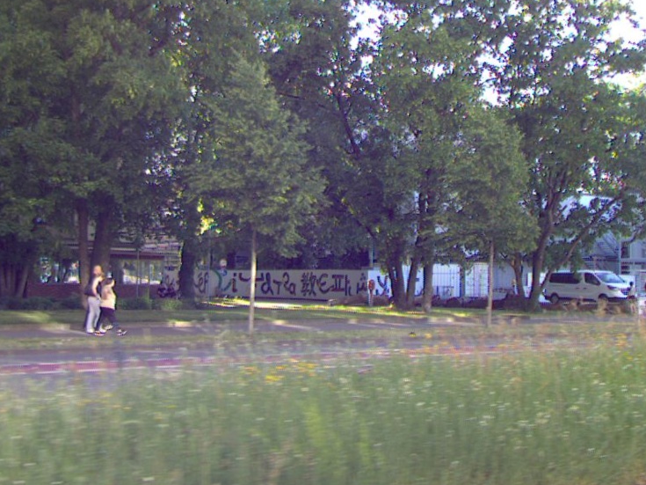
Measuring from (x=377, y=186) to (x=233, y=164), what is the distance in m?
13.7

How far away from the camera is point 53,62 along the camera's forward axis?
2538 centimetres

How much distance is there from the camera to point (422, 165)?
35762 millimetres

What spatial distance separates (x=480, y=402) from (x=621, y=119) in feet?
125

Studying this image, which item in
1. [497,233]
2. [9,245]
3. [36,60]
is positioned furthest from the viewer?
[9,245]

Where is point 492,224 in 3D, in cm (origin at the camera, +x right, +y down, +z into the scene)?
(553, -56, 2880)

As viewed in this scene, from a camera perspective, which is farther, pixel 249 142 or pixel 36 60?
pixel 36 60

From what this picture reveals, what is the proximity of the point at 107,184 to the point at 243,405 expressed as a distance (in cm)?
2035

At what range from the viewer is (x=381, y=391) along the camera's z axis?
20.1 ft

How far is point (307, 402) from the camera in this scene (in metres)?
5.59

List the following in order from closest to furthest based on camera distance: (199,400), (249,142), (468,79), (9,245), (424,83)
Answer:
(199,400) → (249,142) → (468,79) → (424,83) → (9,245)

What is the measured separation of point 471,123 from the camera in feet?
93.5

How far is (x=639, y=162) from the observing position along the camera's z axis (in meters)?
34.8

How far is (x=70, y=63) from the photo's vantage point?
84.7ft

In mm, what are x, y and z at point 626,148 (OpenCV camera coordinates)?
(12583, -3755, 36958)

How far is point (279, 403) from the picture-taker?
16.3 feet

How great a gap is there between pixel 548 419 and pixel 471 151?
23173 millimetres

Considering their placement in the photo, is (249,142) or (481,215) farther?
(481,215)

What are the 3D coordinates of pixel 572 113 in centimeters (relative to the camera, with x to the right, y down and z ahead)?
(985, -492, 3516)

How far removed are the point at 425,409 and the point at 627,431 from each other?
1397 mm

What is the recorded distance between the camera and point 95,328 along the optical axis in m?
23.0

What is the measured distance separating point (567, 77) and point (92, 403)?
3053cm

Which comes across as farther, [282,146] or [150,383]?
[282,146]
